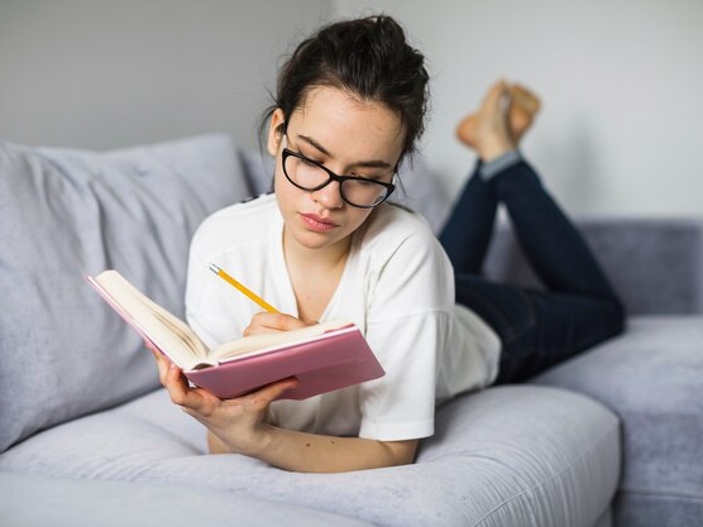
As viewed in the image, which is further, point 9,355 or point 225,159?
point 225,159

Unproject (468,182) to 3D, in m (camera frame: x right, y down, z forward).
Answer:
(0.32, -0.22, 2.34)

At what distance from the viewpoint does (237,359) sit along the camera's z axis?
0.93 m

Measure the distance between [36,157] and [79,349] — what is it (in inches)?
15.2

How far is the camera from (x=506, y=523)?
115cm

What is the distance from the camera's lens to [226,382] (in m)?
0.99

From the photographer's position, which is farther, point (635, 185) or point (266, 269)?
point (635, 185)

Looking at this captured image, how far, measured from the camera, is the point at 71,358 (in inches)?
56.7

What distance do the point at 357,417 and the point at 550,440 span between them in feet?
1.11

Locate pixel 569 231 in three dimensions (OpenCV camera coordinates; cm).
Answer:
(57, -8, 221)

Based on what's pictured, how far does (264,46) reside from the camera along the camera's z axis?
279 centimetres

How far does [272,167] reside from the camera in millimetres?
2203

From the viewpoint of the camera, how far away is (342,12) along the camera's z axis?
3.22m

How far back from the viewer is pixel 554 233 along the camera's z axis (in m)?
2.20

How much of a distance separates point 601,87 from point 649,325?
104 centimetres

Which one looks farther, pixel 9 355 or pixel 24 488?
pixel 9 355

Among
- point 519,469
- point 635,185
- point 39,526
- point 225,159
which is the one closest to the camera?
point 39,526

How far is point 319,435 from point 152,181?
85cm

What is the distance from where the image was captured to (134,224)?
1720 mm

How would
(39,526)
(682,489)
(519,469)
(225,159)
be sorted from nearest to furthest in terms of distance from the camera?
(39,526)
(519,469)
(682,489)
(225,159)

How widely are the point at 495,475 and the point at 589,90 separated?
6.79ft

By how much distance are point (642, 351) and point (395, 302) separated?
2.96 ft

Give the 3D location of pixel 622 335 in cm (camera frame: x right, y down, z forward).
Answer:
(70, 19, 218)
